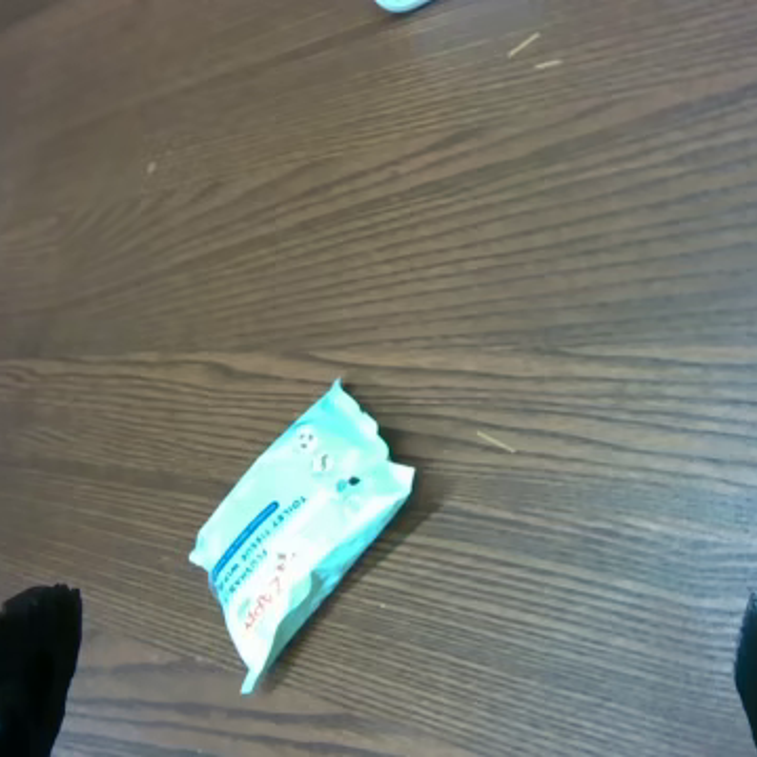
How far must the fingertips go to be at the white printed packet at (x=318, y=495)?
[a] 0.045 metres
[b] 0.097 metres
[c] 0.021 metres
[d] 0.209 metres
[d]
